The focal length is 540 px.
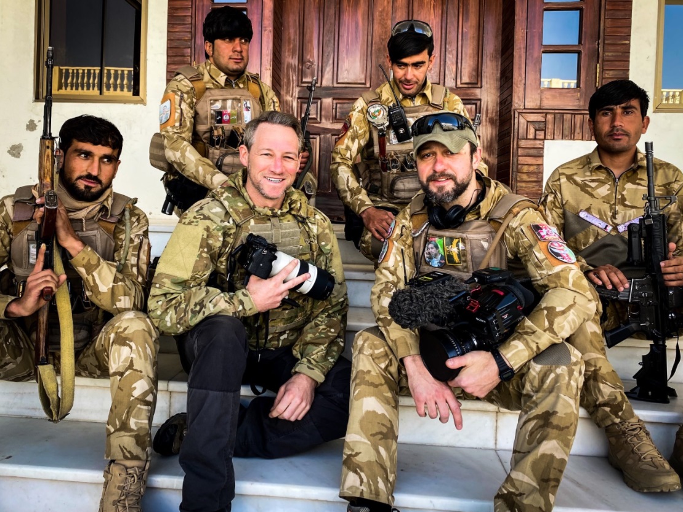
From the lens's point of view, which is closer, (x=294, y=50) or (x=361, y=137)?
(x=361, y=137)

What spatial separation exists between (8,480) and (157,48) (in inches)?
141

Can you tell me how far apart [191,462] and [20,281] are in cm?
114

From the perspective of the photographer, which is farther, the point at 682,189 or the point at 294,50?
the point at 294,50

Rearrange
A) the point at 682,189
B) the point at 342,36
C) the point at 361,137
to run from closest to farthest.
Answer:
the point at 682,189 → the point at 361,137 → the point at 342,36

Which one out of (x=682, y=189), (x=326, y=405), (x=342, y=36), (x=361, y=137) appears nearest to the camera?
(x=326, y=405)

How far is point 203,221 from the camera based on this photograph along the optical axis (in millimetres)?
2057

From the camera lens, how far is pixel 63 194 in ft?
7.41

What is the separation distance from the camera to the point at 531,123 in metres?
4.25

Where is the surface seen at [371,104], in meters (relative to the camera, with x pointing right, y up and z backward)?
(0.18, 0.91, -3.25)

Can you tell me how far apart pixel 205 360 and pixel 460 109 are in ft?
7.74

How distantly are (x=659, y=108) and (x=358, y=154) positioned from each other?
2643mm

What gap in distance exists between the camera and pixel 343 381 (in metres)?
2.12

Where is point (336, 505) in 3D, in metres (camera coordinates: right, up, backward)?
(-0.02, -0.84, -1.82)

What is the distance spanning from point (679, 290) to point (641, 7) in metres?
2.81

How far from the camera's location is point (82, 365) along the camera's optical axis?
7.23ft

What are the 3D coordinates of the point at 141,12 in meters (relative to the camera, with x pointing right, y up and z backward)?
(-1.67, 2.03, -4.48)

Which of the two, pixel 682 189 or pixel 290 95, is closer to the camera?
pixel 682 189

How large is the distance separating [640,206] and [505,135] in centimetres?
177

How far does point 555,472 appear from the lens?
1604 mm

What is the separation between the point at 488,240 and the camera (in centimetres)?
209

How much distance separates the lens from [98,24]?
16.7 ft

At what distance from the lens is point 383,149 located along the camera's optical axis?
10.6ft
